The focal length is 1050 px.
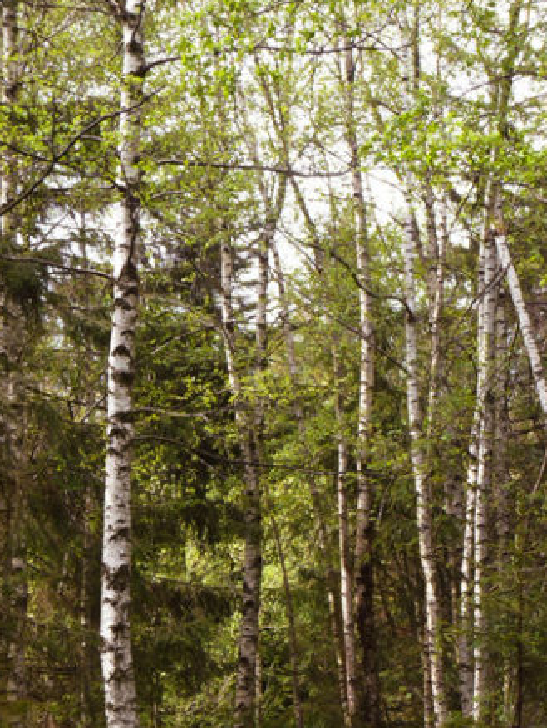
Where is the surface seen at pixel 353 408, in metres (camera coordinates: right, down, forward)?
(1.48, 0.80, 19.17)

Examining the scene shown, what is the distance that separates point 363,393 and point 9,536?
5676 millimetres

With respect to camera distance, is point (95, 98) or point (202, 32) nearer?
point (202, 32)

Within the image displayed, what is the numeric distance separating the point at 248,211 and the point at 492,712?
8.64m

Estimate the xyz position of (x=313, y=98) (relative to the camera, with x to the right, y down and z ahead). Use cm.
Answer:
(70, -446, 1783)

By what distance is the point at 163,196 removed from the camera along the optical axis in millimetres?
12699

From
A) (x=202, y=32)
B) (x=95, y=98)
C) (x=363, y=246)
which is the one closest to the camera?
(x=202, y=32)

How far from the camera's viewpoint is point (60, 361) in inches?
640

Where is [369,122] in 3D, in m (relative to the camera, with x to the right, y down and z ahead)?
(1.53, -3.78, 16.44)

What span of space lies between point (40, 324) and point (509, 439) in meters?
11.8

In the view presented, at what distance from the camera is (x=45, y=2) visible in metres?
13.6

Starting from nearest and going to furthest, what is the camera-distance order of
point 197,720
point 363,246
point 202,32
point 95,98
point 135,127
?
point 202,32 → point 135,127 → point 95,98 → point 363,246 → point 197,720

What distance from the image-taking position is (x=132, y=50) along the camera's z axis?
11.3 metres

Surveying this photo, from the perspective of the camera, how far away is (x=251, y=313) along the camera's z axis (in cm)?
1979

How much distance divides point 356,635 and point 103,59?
9.70 metres

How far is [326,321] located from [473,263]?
146 inches

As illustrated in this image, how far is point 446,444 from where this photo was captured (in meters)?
15.6

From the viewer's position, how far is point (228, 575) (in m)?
20.5

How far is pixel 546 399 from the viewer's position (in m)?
12.6

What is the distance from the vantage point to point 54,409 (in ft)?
42.4

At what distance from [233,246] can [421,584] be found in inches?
340

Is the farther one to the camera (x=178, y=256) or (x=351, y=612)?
(x=178, y=256)

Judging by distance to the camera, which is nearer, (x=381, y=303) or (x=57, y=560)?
(x=57, y=560)
